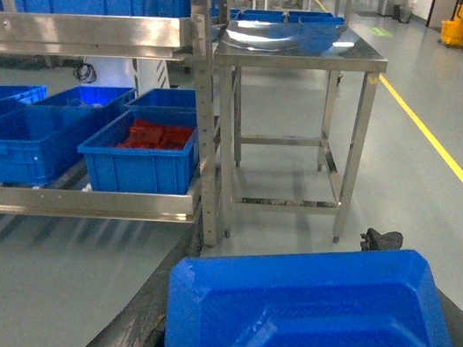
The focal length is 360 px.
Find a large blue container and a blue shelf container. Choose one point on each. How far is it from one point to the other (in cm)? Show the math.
Large blue container: at (358, 308), depth ≈ 6.2 cm
Blue shelf container: at (26, 95), depth ≈ 181.5 cm
Gap in the image plane ≈ 125.5 cm
Depth gap = 181.5 − 6.2 = 175.3 cm
Total distance = √(gap in the image plane² + depth gap²) = √(125.5² + 175.3²) = 215.6 cm
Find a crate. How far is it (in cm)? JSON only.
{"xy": [117, 169], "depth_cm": 115.4}
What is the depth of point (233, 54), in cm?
110.2
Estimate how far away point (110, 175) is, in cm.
116.5
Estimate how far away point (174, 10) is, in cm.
112.8
